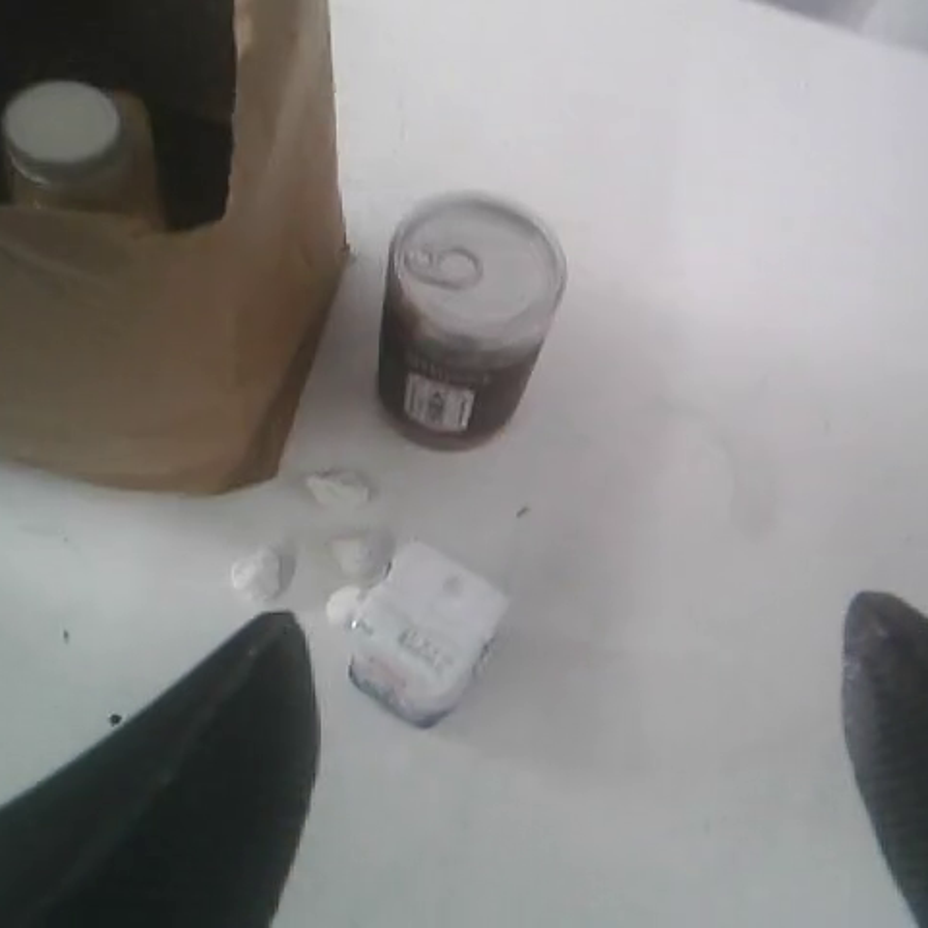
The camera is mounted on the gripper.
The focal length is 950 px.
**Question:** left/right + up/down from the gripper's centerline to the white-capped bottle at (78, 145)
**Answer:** 6.4 inches to the left, 1.9 inches up.

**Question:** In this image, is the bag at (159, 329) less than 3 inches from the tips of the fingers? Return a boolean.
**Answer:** False

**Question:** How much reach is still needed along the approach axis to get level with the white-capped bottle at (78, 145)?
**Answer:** 9.4 inches.

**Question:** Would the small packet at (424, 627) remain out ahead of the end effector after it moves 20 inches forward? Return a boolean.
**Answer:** False

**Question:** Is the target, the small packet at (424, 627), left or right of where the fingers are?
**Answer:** Left.

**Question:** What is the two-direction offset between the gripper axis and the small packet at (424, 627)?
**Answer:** 1.9 inches to the left, 4.4 inches down.

